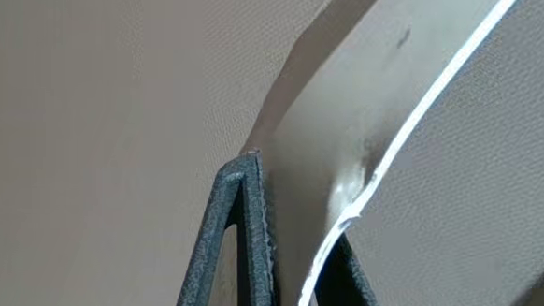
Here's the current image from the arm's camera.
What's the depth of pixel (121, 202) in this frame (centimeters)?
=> 27
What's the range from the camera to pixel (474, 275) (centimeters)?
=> 20
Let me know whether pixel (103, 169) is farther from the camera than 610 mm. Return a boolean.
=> False
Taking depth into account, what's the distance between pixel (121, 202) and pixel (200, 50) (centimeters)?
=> 9
